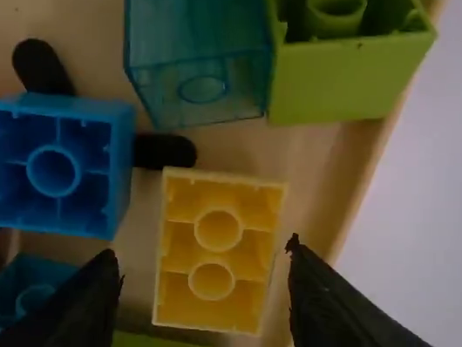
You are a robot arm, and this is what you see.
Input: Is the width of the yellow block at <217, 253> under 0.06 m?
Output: Yes.
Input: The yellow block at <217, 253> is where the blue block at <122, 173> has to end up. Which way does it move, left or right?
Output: Right.
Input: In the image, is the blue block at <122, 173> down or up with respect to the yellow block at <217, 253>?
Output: Up.
